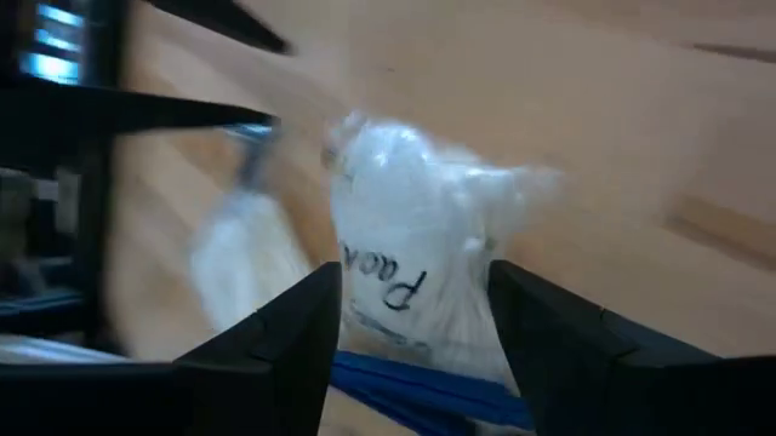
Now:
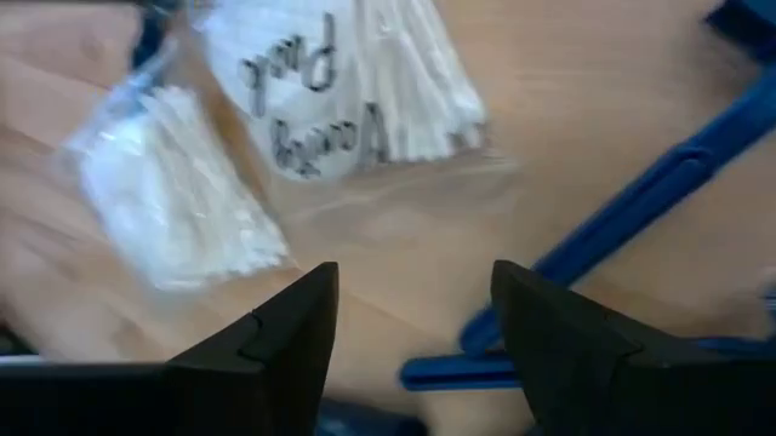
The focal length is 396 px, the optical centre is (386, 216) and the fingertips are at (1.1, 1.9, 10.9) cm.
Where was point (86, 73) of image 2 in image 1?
[210, 165]
